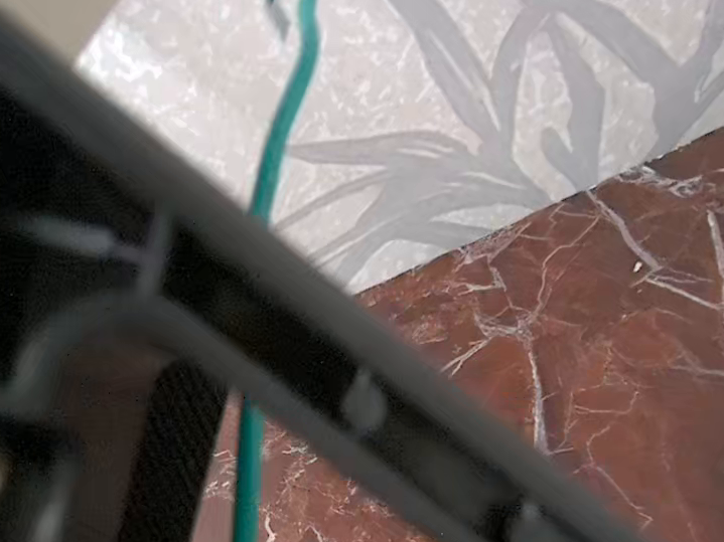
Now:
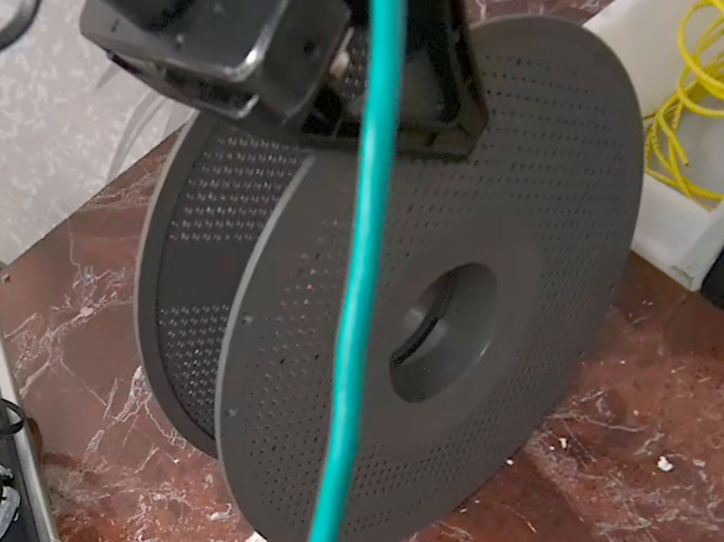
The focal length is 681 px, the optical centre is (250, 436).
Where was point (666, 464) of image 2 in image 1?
out of view
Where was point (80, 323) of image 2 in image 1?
hidden
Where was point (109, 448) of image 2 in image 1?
out of view
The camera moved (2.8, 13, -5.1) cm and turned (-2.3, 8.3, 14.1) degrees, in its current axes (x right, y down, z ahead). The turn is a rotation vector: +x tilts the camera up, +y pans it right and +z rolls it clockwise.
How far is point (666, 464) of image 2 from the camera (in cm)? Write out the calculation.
Same point in image 1: out of view, so can't triangulate
Depth ≈ 30.1 cm
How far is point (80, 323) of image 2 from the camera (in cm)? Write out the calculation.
Same point in image 1: hidden, so can't triangulate
Depth ≈ 54.1 cm
